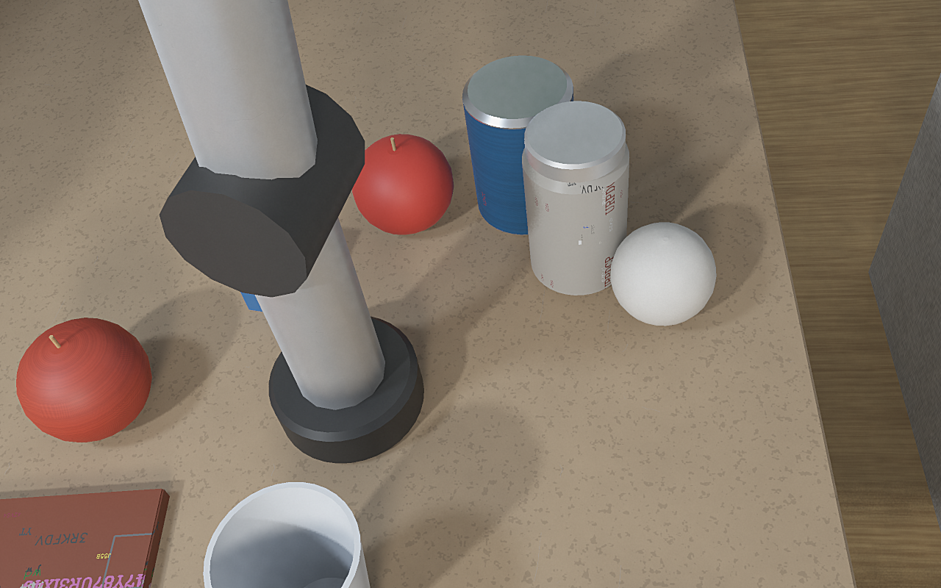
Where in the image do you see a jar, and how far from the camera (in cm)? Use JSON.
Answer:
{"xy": [575, 195], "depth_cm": 53.5}

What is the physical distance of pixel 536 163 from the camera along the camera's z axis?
21.08 inches

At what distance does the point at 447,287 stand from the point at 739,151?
0.826 feet

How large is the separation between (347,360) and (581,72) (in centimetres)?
38.4

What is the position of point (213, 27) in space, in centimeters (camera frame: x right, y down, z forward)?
(-9.4, -9.8, 32.9)

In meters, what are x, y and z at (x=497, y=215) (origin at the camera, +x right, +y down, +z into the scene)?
(0.019, -0.056, 0.646)

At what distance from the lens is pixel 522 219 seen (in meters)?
0.639

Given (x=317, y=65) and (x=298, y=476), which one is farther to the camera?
(x=317, y=65)

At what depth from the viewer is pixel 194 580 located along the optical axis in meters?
0.518

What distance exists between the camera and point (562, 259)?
0.584 meters

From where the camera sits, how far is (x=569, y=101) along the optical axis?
1.829 ft

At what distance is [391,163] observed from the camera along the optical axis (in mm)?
623

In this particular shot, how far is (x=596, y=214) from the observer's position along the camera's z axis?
0.550 metres

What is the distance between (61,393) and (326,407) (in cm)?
15.7

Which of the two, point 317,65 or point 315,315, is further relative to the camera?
point 317,65

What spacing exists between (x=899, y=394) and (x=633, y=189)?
899mm

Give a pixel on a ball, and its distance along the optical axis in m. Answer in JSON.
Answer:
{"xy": [663, 273], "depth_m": 0.546}

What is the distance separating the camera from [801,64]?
73.47 inches

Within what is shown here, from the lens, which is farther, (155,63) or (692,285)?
(155,63)
